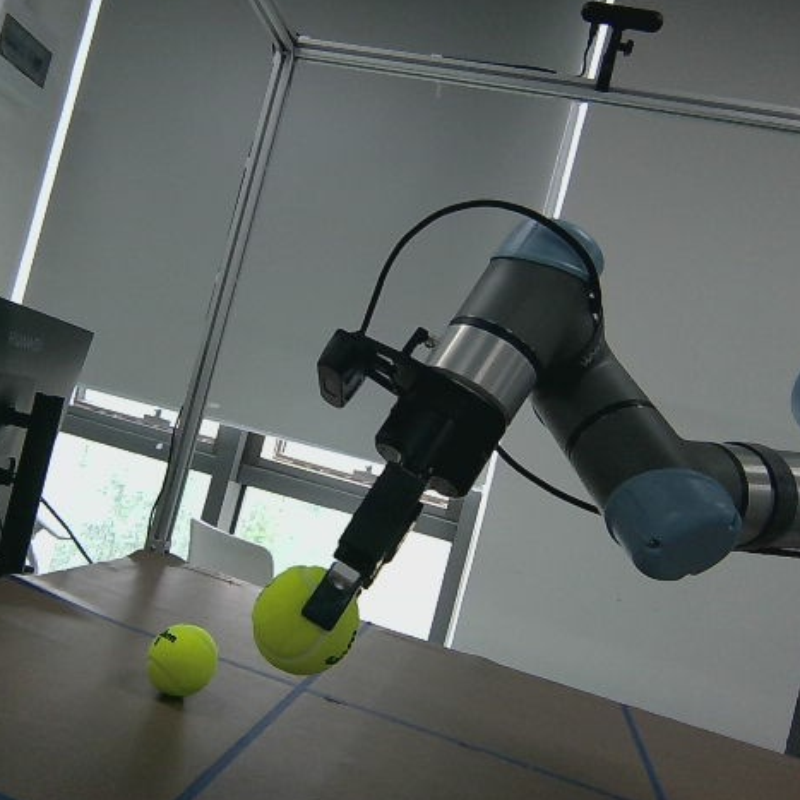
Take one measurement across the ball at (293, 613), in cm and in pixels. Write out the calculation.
Real span ≈ 7.5 cm
Endpoints: (267, 588), (340, 657)
Apparent span = √((340 − 267)² + (657 − 588)²) = 100 px
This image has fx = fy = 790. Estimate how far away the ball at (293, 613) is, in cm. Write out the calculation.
Depth = focal length × real span / apparent span = 790 × 7.5 / 100 = 59.2 cm
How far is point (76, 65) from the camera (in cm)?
283.5
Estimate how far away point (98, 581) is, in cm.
108.5
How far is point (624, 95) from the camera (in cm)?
127.8
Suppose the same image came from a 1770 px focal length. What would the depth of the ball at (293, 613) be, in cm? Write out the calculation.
Depth = focal length × real span / apparent span = 1770 × 7.5 / 100 = 132.8 cm
